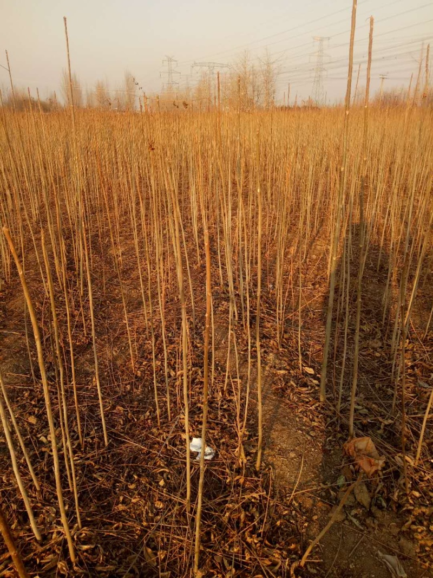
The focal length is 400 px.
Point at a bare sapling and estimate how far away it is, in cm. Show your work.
Location: (360, 239)
Endpoints: (352, 435), (372, 16)
Size in the image = √((372 − 352)² + (435 − 16)²) = 419 px
Actual size ≈ 205.0 cm
Distance from the camera = focal length × actual size ÷ size in the image = 400 × 205.0 ÷ 419 = 195.7 cm
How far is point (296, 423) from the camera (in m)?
2.287
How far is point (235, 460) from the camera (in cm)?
206.5
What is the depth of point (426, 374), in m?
2.611
